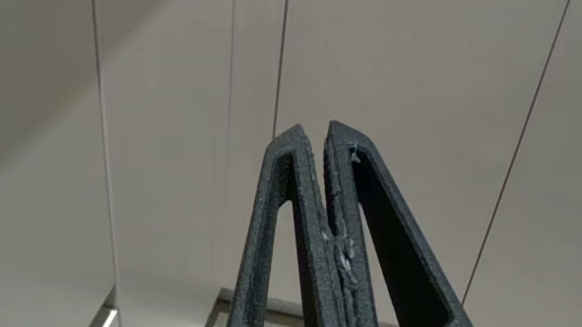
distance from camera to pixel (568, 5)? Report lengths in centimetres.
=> 73.9 centimetres
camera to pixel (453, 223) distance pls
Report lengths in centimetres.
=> 92.3 centimetres
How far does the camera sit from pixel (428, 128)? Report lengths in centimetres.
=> 85.7 centimetres
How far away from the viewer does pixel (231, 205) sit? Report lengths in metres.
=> 0.988 metres
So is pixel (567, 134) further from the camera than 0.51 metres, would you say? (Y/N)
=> Y
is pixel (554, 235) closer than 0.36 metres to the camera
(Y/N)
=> N
